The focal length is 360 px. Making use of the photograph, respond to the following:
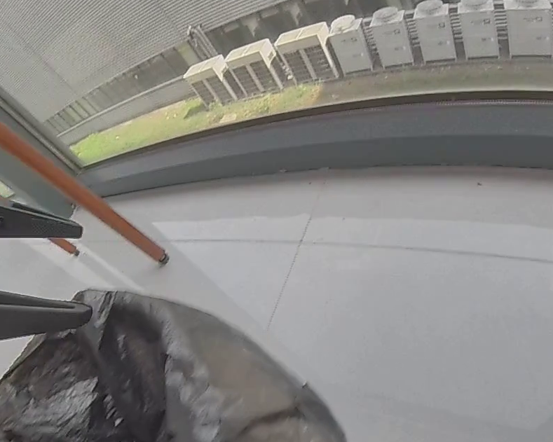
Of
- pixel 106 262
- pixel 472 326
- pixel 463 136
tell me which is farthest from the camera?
pixel 106 262

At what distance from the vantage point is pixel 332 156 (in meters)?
0.542

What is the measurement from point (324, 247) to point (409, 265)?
116mm

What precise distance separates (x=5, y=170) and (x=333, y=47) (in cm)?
85.2

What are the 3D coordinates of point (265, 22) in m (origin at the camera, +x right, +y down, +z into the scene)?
(-0.012, -0.275, 0.492)

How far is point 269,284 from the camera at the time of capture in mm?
479

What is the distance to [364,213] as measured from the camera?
0.488 m

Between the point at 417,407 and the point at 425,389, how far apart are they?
0.020 meters

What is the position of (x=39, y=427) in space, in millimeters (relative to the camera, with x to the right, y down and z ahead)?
(-167, 134, 193)

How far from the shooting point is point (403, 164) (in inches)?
19.88

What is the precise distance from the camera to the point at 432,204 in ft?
1.471

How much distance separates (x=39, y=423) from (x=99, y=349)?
0.268 ft

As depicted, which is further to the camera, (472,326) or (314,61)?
(314,61)

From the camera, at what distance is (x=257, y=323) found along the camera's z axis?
44.5 cm

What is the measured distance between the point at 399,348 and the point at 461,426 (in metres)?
0.101

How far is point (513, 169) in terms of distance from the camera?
430mm

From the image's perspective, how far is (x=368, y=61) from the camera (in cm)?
49.0

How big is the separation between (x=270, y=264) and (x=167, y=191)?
0.361 metres

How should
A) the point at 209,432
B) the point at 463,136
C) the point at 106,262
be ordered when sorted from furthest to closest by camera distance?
the point at 106,262, the point at 463,136, the point at 209,432

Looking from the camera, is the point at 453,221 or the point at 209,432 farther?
the point at 453,221

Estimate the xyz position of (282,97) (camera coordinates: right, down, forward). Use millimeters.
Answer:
(10, -198, 593)

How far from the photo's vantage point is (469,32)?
405 mm

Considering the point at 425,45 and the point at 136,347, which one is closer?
the point at 136,347
